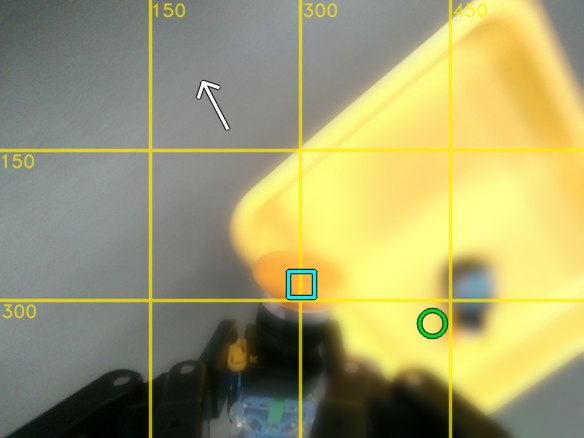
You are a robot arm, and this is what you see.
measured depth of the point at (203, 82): 25.2cm
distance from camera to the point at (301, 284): 12.8cm
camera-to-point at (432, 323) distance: 34.3cm
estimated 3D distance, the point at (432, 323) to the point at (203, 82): 29.6cm
